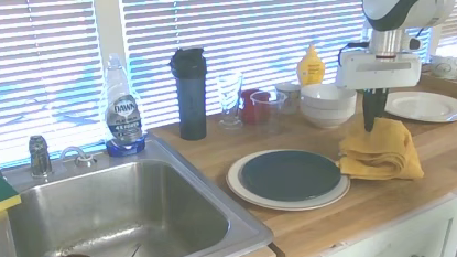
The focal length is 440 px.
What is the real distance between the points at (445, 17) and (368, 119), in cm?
25.8
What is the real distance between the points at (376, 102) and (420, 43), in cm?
14.8
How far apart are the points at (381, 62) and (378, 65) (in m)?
0.01
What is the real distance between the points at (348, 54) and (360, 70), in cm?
4.3
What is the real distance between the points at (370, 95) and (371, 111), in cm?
3.8
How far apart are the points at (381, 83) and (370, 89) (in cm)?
2.6
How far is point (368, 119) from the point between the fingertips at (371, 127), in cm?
2.3
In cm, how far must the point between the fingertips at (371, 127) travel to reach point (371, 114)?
3.8
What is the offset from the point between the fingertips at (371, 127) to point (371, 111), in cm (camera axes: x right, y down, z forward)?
-0.9, -3.3, -2.6
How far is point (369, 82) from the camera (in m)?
0.93
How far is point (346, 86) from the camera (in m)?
0.91
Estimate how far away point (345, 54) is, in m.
0.90
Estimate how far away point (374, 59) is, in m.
0.91
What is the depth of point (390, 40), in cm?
88.3
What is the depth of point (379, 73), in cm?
92.8
